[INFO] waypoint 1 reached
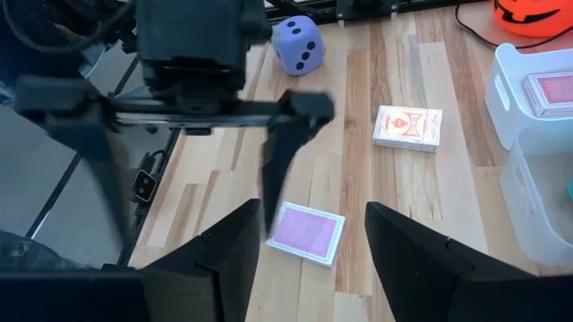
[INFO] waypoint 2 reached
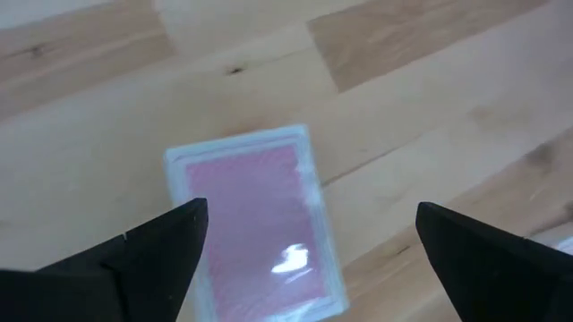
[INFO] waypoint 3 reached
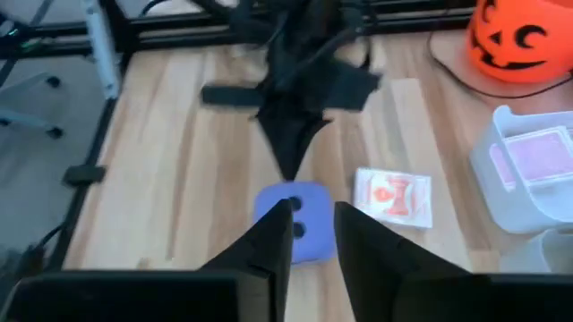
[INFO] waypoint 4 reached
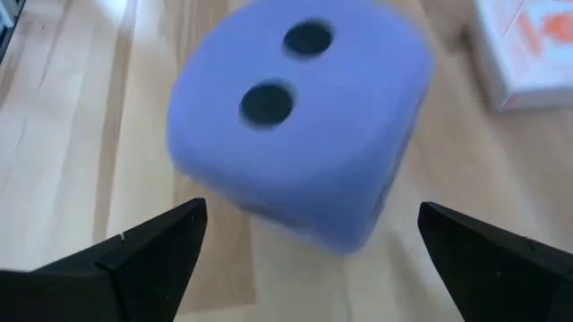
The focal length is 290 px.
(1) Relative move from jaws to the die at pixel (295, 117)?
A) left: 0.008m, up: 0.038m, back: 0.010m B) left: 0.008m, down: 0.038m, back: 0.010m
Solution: A)
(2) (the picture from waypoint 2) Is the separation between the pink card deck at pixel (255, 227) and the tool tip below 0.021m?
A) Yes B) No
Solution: B)
